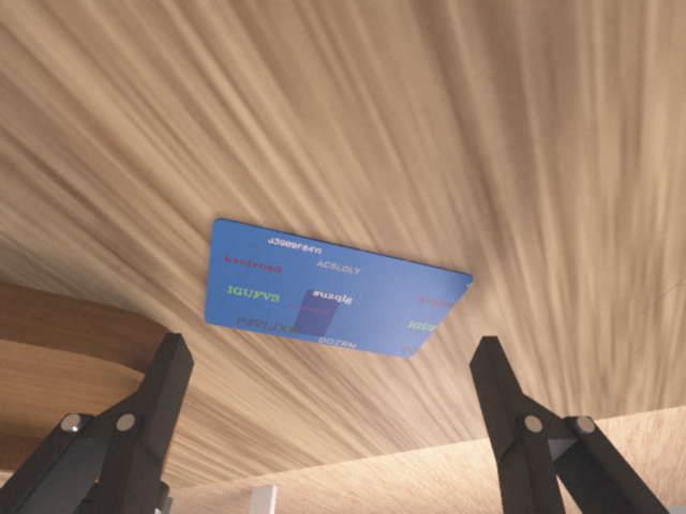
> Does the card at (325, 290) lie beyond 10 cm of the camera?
Yes.
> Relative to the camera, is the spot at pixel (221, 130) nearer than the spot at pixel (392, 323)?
Yes.
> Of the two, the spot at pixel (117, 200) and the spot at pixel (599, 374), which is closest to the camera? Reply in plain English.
In this photo, of the spot at pixel (117, 200) and the spot at pixel (599, 374), the one closer to the camera is the spot at pixel (117, 200).
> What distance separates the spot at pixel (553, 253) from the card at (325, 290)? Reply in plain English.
The spot at pixel (553, 253) and the card at (325, 290) sit about 7.5 cm from each other.
